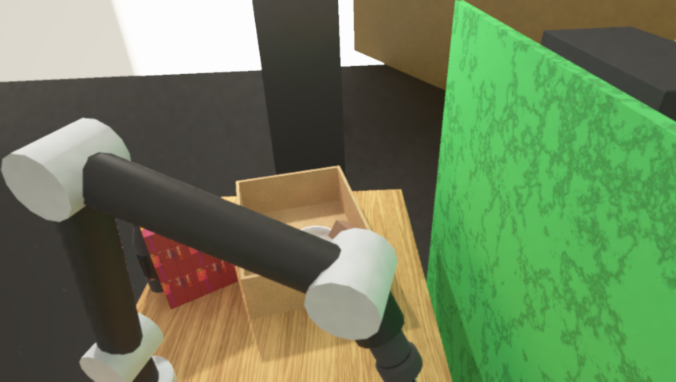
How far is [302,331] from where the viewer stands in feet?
2.870

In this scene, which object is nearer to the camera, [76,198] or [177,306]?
[76,198]

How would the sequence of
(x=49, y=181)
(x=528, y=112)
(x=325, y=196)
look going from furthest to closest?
(x=325, y=196)
(x=528, y=112)
(x=49, y=181)

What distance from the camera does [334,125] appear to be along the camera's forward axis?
2.582 metres

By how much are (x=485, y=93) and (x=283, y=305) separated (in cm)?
62.2

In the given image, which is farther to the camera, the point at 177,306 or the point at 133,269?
the point at 133,269

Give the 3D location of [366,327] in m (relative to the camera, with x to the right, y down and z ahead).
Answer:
(0.031, 0.149, 0.452)

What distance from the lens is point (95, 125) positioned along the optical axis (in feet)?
1.621

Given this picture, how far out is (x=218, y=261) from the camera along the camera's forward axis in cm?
94.7

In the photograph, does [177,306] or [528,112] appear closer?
[528,112]

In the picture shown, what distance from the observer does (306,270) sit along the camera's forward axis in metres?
0.455

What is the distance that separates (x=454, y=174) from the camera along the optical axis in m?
1.109

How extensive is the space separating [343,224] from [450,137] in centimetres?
38.5

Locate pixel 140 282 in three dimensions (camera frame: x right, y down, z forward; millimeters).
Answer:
(-1039, 481, 2187)

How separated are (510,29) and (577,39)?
1.086 m

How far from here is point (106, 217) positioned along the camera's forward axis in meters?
0.522

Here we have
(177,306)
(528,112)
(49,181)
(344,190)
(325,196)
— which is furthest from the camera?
(325,196)

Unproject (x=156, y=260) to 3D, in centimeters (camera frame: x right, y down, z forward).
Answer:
(-37.7, 14.5, 86.4)

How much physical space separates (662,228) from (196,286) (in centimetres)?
85.8

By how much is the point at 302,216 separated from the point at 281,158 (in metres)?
1.536

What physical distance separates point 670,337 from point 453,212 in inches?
29.76

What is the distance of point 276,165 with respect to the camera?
2732 mm

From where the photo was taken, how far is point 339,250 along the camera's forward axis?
1.558ft
